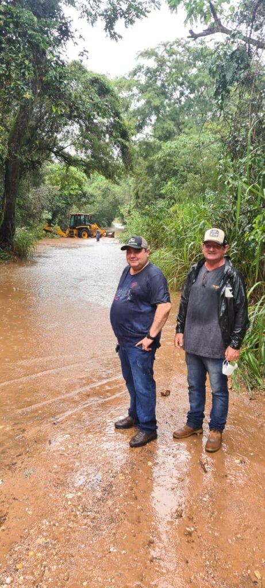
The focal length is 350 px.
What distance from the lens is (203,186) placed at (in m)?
7.77

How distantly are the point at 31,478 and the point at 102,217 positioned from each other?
45.8 m

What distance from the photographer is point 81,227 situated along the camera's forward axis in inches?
1250

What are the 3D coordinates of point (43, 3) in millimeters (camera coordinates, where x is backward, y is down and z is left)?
(-7371, -6103, 1868)

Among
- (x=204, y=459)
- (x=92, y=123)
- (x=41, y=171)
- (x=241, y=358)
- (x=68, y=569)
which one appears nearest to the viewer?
(x=68, y=569)

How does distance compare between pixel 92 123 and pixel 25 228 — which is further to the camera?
pixel 25 228

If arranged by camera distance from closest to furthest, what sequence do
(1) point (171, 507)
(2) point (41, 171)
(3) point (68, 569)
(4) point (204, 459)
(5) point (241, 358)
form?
1. (3) point (68, 569)
2. (1) point (171, 507)
3. (4) point (204, 459)
4. (5) point (241, 358)
5. (2) point (41, 171)

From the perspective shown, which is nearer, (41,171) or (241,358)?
(241,358)

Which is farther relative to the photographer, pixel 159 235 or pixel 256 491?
pixel 159 235

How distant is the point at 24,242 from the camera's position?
45.9 feet

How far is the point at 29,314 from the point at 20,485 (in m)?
4.48

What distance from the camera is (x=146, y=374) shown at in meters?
2.60

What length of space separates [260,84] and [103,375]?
4531 mm

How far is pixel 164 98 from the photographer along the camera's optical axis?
81.3 feet

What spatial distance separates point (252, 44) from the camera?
5.07m

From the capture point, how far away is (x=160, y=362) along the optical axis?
4.38 meters

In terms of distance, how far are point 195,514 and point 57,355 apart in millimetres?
2943

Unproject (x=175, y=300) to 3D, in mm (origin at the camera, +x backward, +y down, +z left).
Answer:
(-7055, 133, -853)

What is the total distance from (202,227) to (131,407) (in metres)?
4.59

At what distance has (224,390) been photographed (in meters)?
2.54

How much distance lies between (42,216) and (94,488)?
24.5m

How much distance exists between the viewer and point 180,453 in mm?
2598

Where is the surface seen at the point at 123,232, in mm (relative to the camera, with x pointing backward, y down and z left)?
(-31609, -5555, 775)
